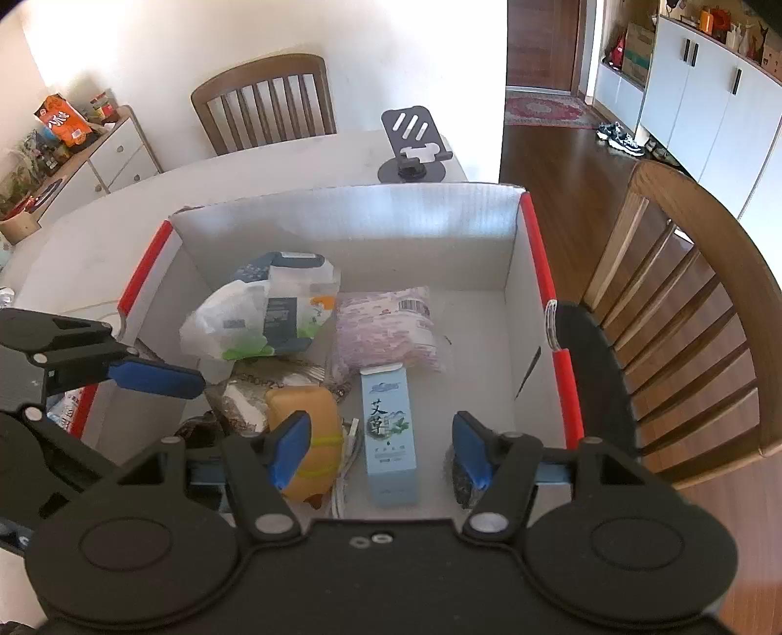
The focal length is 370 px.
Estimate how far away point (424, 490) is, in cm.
22.4
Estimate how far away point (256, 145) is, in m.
1.082
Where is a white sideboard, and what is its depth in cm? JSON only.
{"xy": [111, 152], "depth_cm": 83.3}
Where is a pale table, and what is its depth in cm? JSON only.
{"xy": [97, 245], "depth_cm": 45.3}
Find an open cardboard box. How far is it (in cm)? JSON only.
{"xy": [353, 214], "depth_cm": 24.9}
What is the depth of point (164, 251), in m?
0.247
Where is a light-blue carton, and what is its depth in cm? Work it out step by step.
Position in the image: (388, 439)
Edges: (364, 438), (412, 432)
Apparent size = √((412 - 364)² + (438 - 432)²) = 48 px
Actual size ≈ 3.0 cm
Distance from the camera = focal length · actual size / apparent size = 370 · 3.0 / 48 = 23.1 cm
